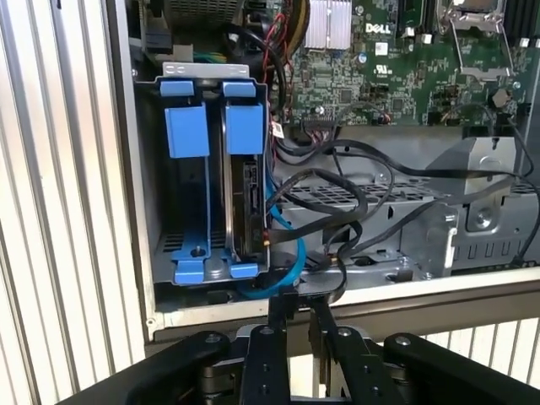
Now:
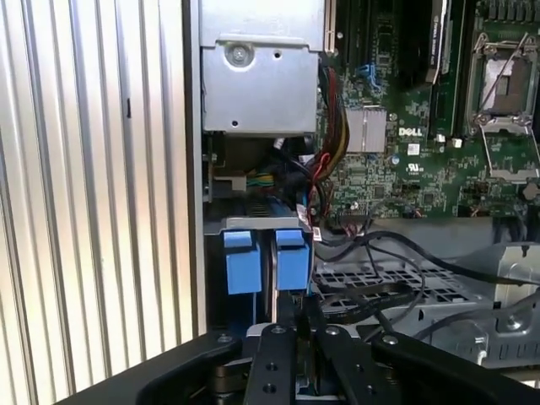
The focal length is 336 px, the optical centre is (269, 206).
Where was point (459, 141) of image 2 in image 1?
[429, 36]
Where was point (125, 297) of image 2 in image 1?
[71, 216]
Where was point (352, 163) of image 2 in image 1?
[316, 62]
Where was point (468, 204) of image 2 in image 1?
[438, 111]
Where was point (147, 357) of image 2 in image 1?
[101, 282]
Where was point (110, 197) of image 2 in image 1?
[45, 99]
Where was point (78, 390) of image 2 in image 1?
[24, 321]
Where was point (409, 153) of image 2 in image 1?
[377, 52]
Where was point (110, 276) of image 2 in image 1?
[51, 192]
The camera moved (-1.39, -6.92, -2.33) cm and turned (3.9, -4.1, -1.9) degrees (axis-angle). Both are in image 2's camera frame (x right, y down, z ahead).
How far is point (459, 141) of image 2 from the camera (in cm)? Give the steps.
In image 1: (429, 36)
Lens distortion: small
With the camera's turn undone = (429, 36) rotated by (-3.9, 4.1, 1.9) degrees = (459, 64)
Disparity in y = 64 - 141 = -77 px
Pixels from centre = 64 - 206 = -142 px
Depth = (focal length * move down - pixels from centre * move ahead) / disparity = (336 * (-6.92) - (-142) * (-2.33)) / (-77) = (-2325.12 - 330.86) / (-77) = -2655.98 / (-77) = 34.5 cm
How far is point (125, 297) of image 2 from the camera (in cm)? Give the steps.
In image 1: (71, 216)
Lens distortion: small
With the camera's turn undone = (71, 216) rotated by (-3.9, 4.1, 1.9) degrees = (101, 232)
Disparity in y = 232 - 297 = -65 px
Pixels from centre = 232 - 206 = 26 px
Depth = (focal length * move down - pixels from centre * move ahead) / disparity = (336 * (-6.92) - 26 * (-2.33)) / (-65) = (-2325.12 - (-60.58)) / (-65) = -2264.54 / (-65) = 34.8 cm
